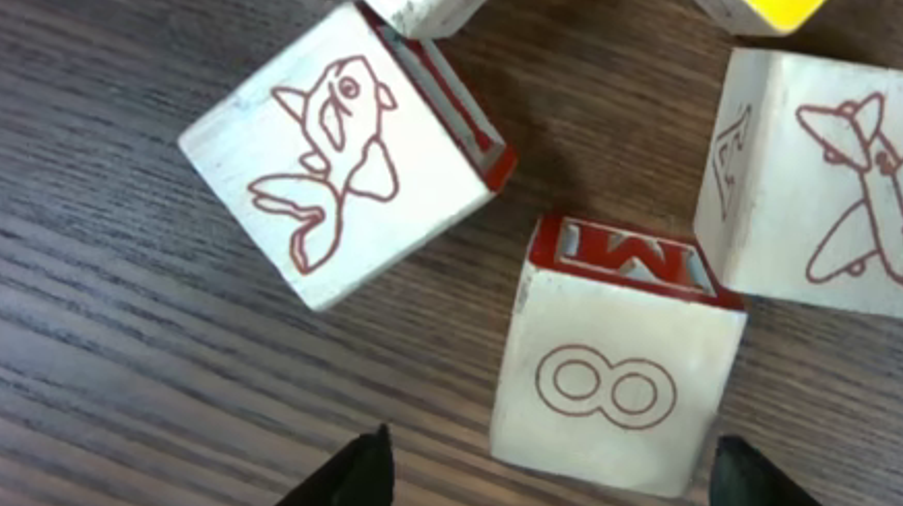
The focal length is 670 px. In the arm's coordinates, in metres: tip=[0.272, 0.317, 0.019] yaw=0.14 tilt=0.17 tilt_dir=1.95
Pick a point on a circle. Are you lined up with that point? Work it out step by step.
Circle: pixel (571, 381)
Spot straight below the gripper: (550, 467)
Gap right in the picture ≈ 0.003 m
Gap up in the picture ≈ 0.015 m
Picture right, in the arm's axes = (cos(yaw), sin(yaw)) = (cos(0.14), sin(0.14)) = (0.990, 0.140)
Picture up, in the arm's axes = (-sin(yaw), cos(yaw)) = (-0.140, 0.990)
Move = gap right × picture right + gap up × picture up = 0.003 × (0.990, 0.140) + 0.015 × (-0.140, 0.990) = (0.001, 0.015) m
Target = tip + move = (0.272, 0.317) + (0.001, 0.015) = (0.273, 0.332) m
Distance to move = √(0.001² + 0.015²) = 0.015 m
Lined up (within 0.02 m)? 0.015 < 0.02, so yes
